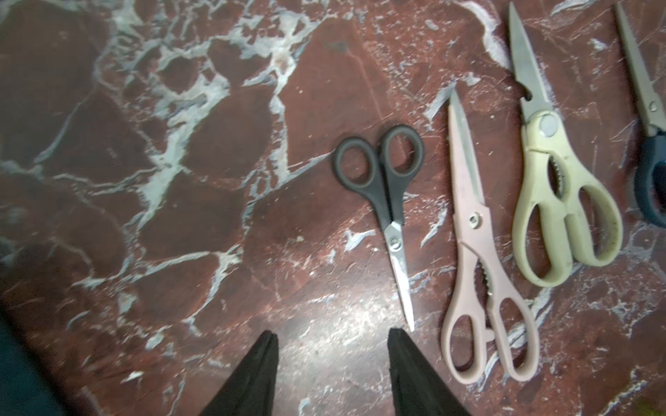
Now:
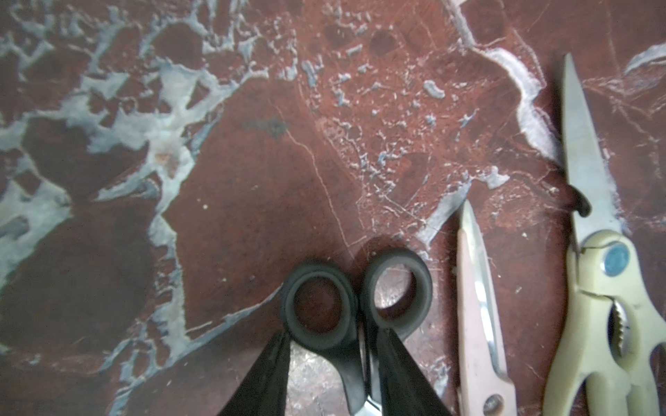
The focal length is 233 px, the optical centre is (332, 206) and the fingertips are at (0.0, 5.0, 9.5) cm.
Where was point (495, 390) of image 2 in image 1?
[477, 210]
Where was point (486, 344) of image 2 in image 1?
[469, 177]
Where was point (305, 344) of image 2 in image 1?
[348, 187]
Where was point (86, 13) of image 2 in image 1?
out of view
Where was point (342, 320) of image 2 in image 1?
[370, 171]
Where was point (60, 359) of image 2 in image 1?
[217, 180]
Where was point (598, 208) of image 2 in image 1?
[537, 96]
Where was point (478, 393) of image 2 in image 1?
[466, 210]
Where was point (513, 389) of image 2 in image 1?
[488, 211]
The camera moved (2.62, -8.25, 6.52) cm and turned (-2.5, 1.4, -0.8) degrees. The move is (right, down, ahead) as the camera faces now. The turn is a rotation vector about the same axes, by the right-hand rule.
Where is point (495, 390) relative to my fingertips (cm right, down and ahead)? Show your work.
In image 1: (477, 210)
Lens distortion: small
With the camera's turn undone = (477, 210) rotated by (2.5, -1.4, 0.8) degrees = (469, 202)
Shift in y = 202 − 390 = -188 px
Pixels from centre = 202 − 206 = -4 px
Depth = (focal length × move down − pixels from centre × move ahead) ÷ shift = (233 × (-8.25) − (-4) × 6.52) ÷ (-188) = (-1922.25 − (-26.08)) ÷ (-188) = -1896.17 ÷ (-188) = 10.1 cm
Right of the camera ≈ 7.1 cm
Down from the camera ≈ 7.5 cm
From the fingertips = (right, down, depth) − fingertips = (7.1, 7.5, 10.1) − (0.0, 5.0, 9.5) = (7.1, 2.5, 0.6) cm
Between the fingers? no
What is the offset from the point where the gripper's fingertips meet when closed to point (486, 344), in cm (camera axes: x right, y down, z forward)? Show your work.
In image 1: (469, 177)
Lens distortion: small
With the camera's turn undone = (469, 177) rotated by (2.5, -1.4, 0.8) degrees = (463, 169)
Shift in y = 169 − 344 = -175 px
Pixels from centre = 169 − 206 = -37 px
Depth = (focal length × move down − pixels from centre × move ahead) ÷ shift = (233 × (-8.25) − (-37) × 6.52) ÷ (-175) = (-1922.25 − (-241.24)) ÷ (-175) = -1681.01 ÷ (-175) = 9.6 cm
Right of the camera ≈ 6.4 cm
Down from the camera ≈ 5.3 cm
From the fingertips = (right, down, depth) − fingertips = (6.4, 5.3, 9.6) − (0.0, 5.0, 9.5) = (6.4, 0.3, 0.1) cm
Between the fingers? no
